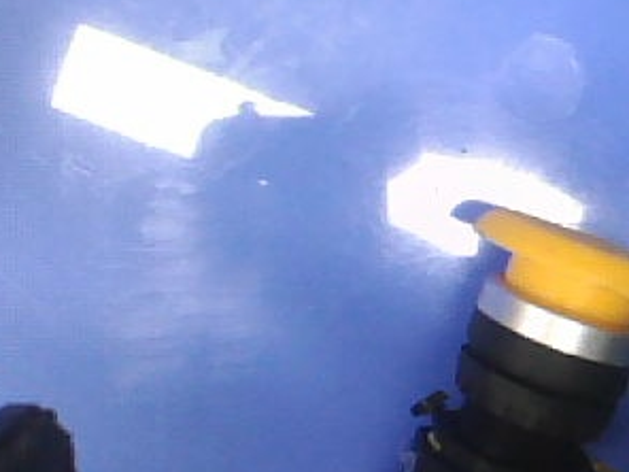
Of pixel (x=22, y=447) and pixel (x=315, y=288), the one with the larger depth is pixel (x=315, y=288).
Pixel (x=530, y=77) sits 19.3 cm from the camera.
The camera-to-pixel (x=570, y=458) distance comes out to 17.2 cm.
